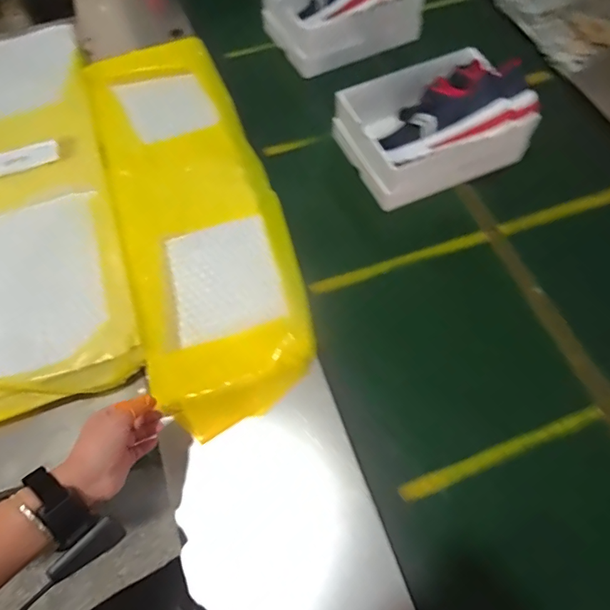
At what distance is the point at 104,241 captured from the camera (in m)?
0.809

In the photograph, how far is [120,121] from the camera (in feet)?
3.116

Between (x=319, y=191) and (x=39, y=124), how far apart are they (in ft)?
1.935

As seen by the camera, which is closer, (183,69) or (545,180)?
(545,180)

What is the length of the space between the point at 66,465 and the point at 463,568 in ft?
1.828

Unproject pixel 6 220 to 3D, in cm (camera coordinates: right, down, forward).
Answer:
(-53.9, -15.2, 81.9)

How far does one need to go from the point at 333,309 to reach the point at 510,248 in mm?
350

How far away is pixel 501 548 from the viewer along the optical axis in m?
0.650

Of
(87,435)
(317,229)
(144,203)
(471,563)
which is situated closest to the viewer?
(87,435)

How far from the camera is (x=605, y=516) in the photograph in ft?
1.955

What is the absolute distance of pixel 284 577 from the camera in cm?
64.5

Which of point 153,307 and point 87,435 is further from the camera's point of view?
point 153,307

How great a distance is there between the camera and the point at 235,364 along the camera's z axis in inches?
26.13

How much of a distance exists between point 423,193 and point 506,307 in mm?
274

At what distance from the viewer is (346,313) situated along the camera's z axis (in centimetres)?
89.0

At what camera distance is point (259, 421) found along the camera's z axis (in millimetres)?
720

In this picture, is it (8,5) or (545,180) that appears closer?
(545,180)

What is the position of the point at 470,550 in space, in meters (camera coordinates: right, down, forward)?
(0.244, 0.362, 0.670)

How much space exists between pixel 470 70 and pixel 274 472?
761mm

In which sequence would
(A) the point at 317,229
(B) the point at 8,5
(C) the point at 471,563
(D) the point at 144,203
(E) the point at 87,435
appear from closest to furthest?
1. (E) the point at 87,435
2. (C) the point at 471,563
3. (D) the point at 144,203
4. (A) the point at 317,229
5. (B) the point at 8,5

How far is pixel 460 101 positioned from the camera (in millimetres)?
792

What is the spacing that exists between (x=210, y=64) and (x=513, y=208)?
0.728 metres

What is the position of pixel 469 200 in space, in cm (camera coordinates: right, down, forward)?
(32.2, -20.4, 88.6)
